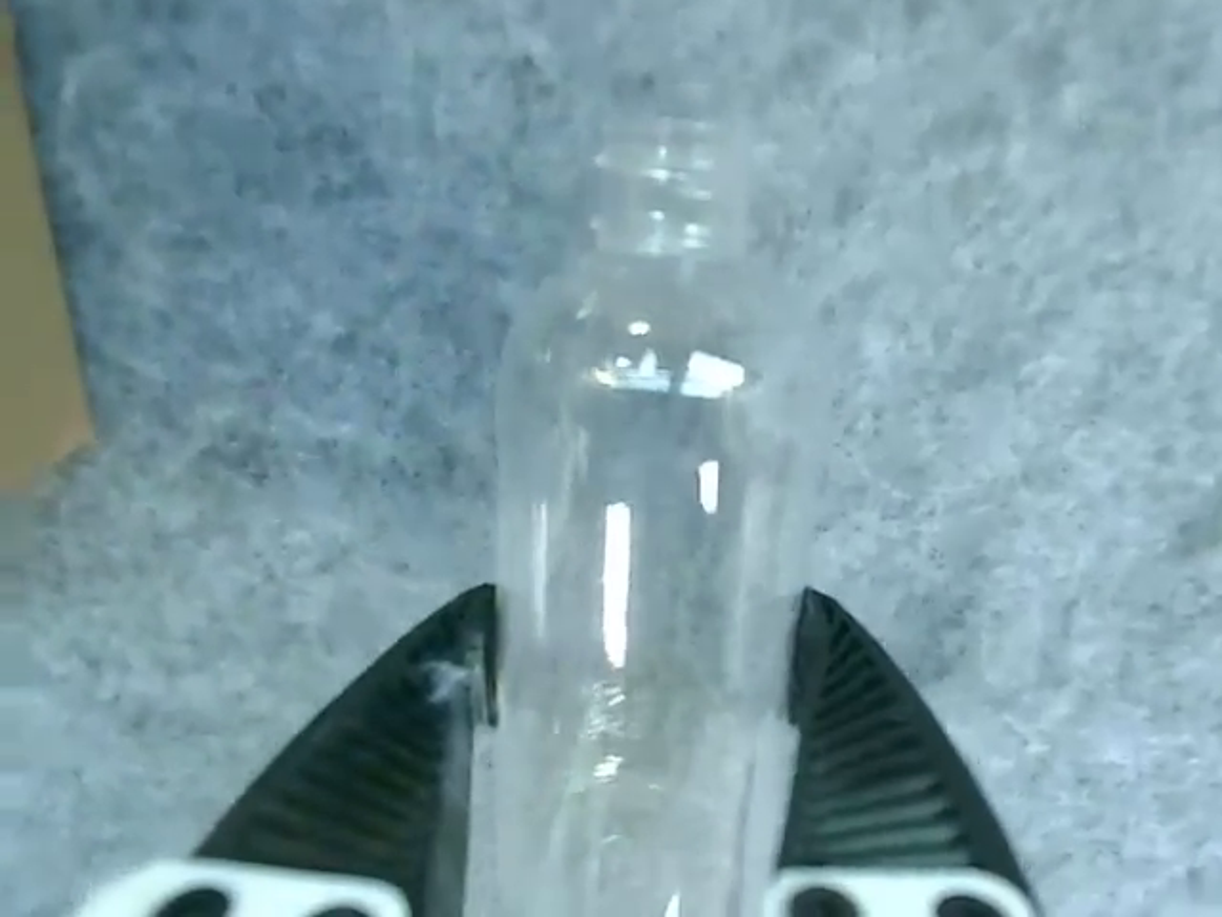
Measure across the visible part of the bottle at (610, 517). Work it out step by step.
Real span ≈ 4.3 cm
Edges: (499, 516), (776, 519)
Apparent span = √((776 - 499)² + (519 - 516)²) = 277 px
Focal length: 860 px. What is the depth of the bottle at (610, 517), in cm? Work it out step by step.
Distance = focal length × real span / apparent span = 860 × 4.3 / 277 = 13.4 cm
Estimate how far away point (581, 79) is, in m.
0.114
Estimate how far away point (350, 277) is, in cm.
12.3
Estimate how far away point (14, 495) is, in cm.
13.6
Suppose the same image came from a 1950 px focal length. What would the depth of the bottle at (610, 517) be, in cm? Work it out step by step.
Distance = focal length × real span / apparent span = 1950 × 4.3 / 277 = 30.3 cm
